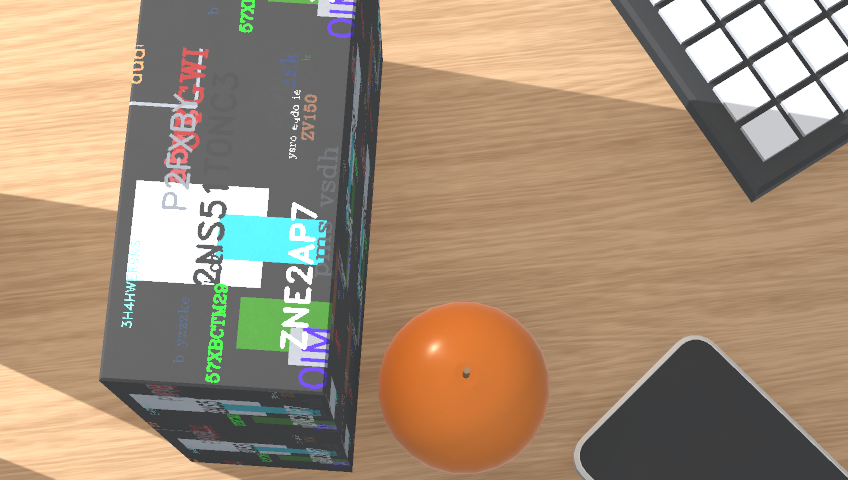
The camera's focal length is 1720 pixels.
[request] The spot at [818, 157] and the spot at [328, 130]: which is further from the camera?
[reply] The spot at [818, 157]
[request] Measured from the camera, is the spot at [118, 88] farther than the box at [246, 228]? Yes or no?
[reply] Yes
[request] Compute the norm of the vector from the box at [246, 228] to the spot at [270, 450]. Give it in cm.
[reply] Roughly 14.7 centimetres
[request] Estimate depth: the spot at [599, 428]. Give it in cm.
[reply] Roughly 64.8 centimetres
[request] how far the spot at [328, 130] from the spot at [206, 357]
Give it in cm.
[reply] Roughly 7.2 centimetres
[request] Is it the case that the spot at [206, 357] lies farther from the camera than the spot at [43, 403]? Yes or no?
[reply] No
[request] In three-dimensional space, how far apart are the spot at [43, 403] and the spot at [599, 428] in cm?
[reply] Roughly 21.2 centimetres
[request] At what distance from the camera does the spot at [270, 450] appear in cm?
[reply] Roughly 59.7 centimetres
